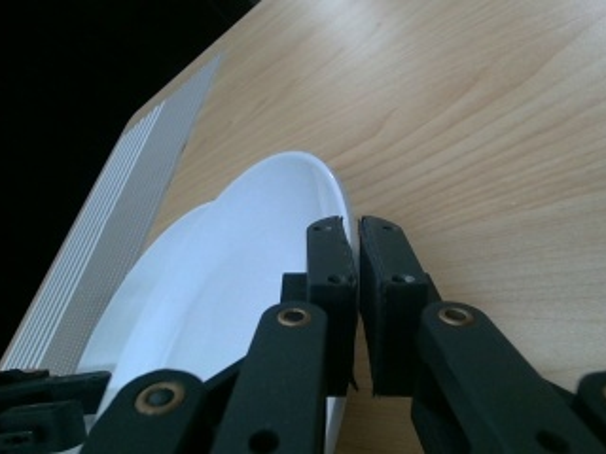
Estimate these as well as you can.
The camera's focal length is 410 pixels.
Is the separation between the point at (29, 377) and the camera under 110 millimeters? nope
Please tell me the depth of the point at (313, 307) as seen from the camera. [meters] Its depth is about 0.073 meters.
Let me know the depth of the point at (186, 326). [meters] 0.220 meters from the camera.
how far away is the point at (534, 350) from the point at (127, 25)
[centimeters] Just about 155.2 centimeters.
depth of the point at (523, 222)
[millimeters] That's 141 millimeters.
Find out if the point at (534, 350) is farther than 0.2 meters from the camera nope
